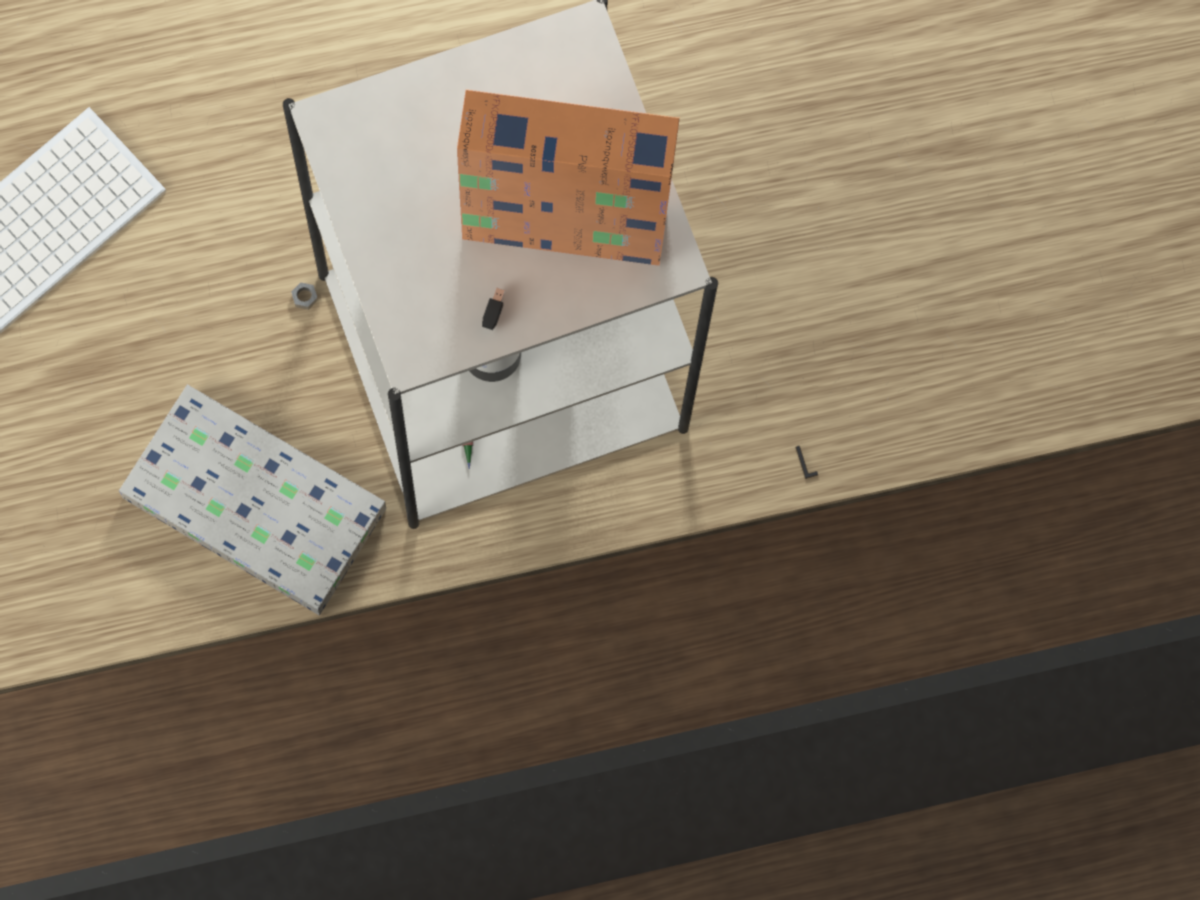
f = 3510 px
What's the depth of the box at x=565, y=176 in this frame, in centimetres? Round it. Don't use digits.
Three hundred six centimetres.

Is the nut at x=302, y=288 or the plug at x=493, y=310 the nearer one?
The plug.

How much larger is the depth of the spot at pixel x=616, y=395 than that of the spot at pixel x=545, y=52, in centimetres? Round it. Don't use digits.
Fifty-four centimetres.

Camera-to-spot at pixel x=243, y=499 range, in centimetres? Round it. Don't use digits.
Three hundred eighty-one centimetres.

